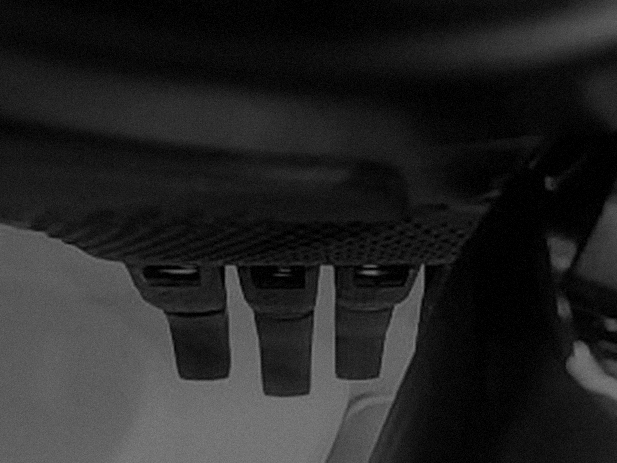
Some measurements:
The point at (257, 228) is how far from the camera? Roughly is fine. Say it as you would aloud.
nine centimetres
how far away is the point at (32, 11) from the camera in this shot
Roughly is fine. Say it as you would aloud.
five centimetres
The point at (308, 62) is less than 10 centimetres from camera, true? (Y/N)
Y
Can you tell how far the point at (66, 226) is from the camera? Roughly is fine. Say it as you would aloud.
eight centimetres
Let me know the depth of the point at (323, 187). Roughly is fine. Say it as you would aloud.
seven centimetres
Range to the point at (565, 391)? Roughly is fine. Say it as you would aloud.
five centimetres
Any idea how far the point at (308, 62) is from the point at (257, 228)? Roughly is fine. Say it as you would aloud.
four centimetres
